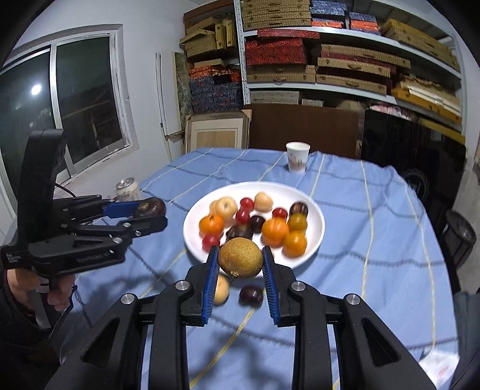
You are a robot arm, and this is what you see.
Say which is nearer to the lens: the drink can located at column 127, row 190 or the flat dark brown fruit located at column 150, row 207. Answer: the flat dark brown fruit
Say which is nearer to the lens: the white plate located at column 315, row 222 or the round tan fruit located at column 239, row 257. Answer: the round tan fruit
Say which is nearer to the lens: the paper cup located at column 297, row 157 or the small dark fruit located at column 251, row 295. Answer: the small dark fruit
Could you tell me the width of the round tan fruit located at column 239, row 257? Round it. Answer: approximately 3 centimeters
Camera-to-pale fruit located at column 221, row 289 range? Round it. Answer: approximately 22 centimeters
